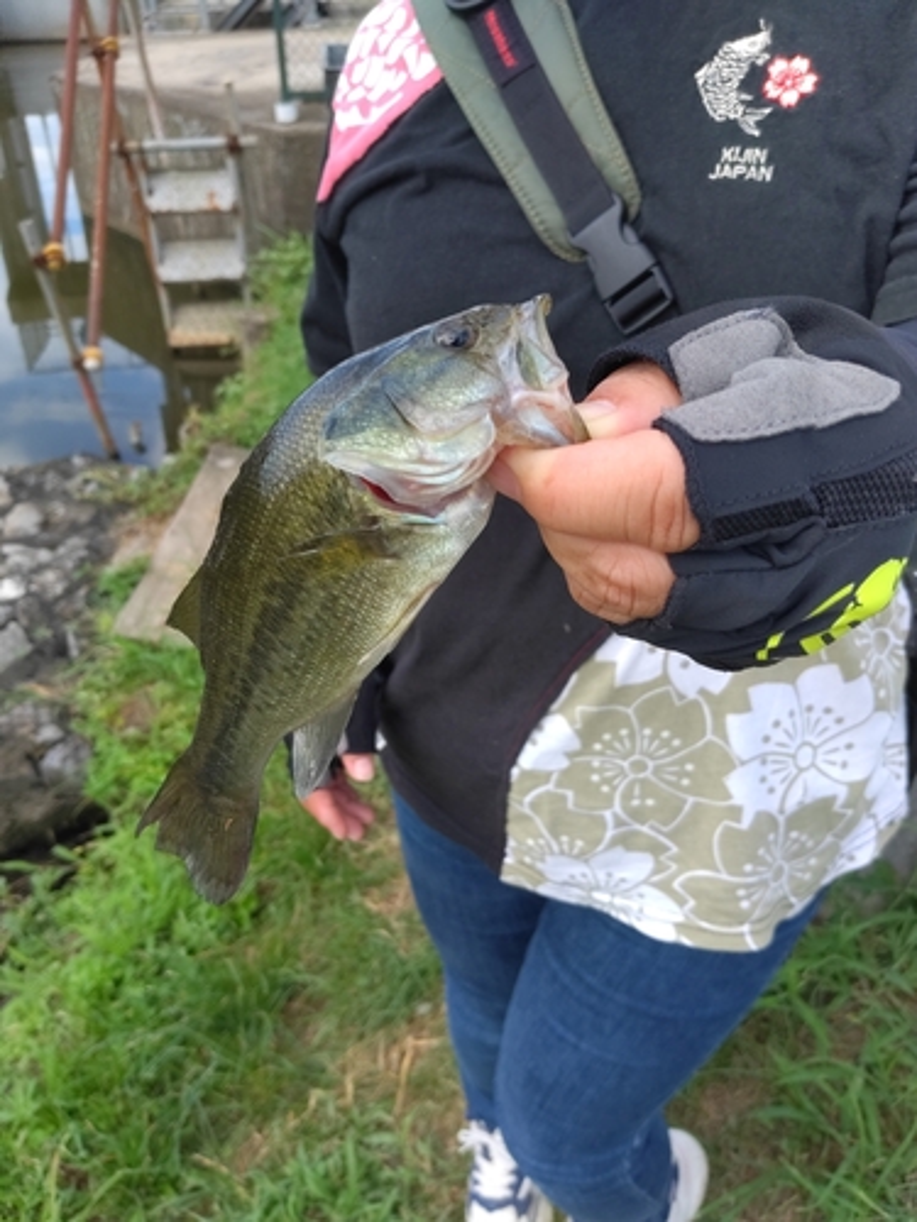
1. Can you tell how far the black strap buckle near <624, 270> is from the camera?
A: 29.9in B: 2.9in C: 13.7in D: 6.3in
A
2. camera to the largemouth bass distance pls
A: 14.1in B: 27.7in
B
3. In the actual world, the largemouth bass near <343, 556> is how far from the black strap buckle near <624, 270>?
A: 7.8in B: 16.6in
A
